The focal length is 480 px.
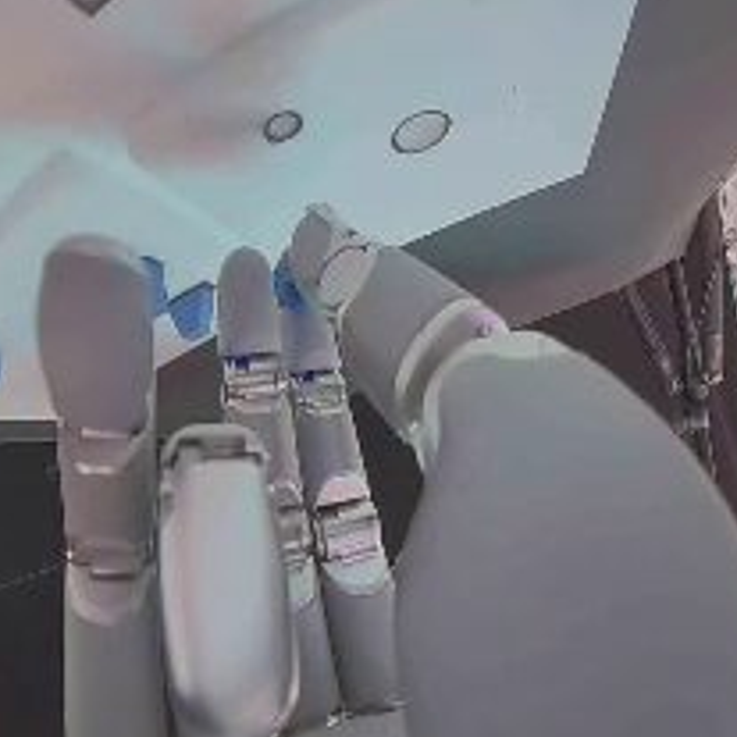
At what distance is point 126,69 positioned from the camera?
0.103 metres

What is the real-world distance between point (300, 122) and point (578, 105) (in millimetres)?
115

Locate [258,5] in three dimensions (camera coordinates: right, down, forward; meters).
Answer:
(-0.027, -0.068, 0.101)

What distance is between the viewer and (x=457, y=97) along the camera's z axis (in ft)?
0.503

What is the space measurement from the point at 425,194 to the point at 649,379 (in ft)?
1.880

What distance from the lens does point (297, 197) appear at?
180mm

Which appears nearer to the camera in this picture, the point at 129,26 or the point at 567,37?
the point at 129,26

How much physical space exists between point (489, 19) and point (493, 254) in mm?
209

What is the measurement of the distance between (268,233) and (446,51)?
9.6cm

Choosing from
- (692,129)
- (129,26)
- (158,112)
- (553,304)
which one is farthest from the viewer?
(553,304)

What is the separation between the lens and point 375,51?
12.4cm

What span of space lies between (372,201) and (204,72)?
0.099 metres

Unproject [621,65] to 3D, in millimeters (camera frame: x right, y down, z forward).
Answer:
(94, -96, 156)

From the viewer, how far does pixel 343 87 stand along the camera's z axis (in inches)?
5.22

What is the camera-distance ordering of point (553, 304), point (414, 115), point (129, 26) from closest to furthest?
point (129, 26)
point (414, 115)
point (553, 304)

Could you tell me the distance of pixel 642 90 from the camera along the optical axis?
0.572ft

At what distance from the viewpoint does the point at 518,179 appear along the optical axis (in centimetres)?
22.7

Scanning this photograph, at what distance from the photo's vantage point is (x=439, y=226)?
0.251m

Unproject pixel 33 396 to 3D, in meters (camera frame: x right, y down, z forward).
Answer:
(-0.211, 0.010, 0.264)

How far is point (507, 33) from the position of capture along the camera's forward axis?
5.15 inches

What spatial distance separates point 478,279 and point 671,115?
0.609 ft

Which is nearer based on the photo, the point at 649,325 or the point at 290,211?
the point at 290,211

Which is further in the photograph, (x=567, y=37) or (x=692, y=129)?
(x=692, y=129)
